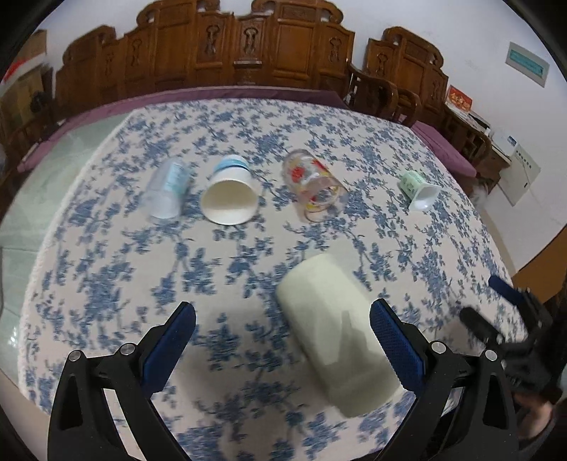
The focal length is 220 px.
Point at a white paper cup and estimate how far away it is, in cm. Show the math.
Location: (230, 191)
Edge pixels: (209, 180), (258, 205)
Size in pixels = sqrt((258 - 209)^2 + (205 - 180)^2) = 55 px
Physical size ≈ 6.5 cm
Distance from the camera = focal length * physical size / size in pixels = 220 * 6.5 / 55 = 26.0 cm
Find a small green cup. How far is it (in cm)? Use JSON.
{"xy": [418, 187], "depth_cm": 32.3}
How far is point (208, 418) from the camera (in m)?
0.146
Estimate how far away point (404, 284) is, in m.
0.261
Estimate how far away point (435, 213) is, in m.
0.366
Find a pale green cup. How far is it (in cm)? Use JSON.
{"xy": [333, 333], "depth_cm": 16.8}
